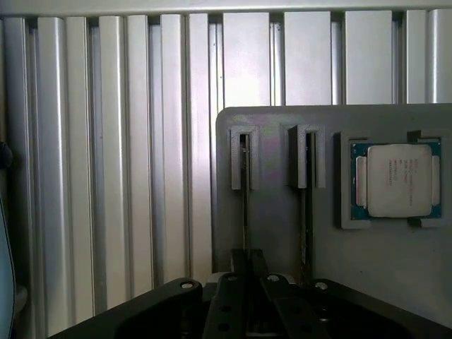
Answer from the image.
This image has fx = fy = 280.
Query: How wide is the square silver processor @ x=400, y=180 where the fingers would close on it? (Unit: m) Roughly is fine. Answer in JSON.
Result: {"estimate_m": 0.04}
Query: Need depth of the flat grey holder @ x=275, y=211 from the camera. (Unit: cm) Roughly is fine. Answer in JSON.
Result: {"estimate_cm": 17}
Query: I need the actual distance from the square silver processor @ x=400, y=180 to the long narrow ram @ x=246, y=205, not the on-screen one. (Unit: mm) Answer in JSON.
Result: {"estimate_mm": 91}
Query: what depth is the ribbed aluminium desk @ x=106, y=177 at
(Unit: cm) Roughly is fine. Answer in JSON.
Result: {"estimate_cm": 18}
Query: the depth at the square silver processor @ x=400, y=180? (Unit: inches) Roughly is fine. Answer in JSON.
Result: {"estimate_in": 6}
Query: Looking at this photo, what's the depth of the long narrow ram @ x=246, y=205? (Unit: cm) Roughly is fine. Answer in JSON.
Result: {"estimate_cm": 17}
